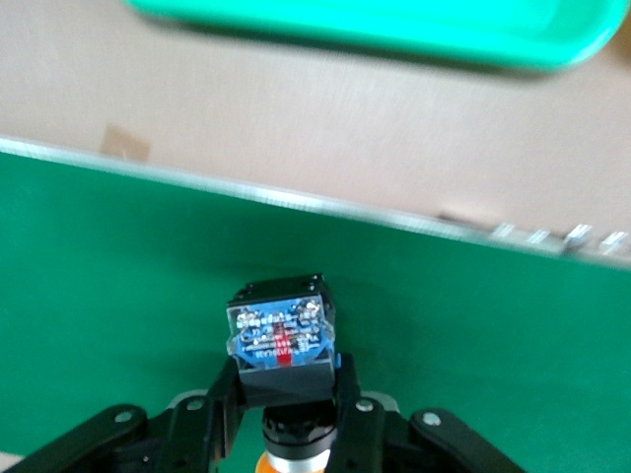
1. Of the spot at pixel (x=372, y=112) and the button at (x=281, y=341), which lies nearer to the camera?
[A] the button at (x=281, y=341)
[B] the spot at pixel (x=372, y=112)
A
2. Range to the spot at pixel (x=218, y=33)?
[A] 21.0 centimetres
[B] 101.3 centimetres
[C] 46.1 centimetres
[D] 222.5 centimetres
A
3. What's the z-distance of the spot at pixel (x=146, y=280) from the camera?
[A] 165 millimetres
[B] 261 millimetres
A
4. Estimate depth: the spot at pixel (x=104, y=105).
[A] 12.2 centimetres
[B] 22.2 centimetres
B
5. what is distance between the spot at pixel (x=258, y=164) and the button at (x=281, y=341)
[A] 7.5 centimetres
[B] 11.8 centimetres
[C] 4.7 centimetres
B
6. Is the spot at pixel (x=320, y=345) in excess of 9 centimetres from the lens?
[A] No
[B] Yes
B
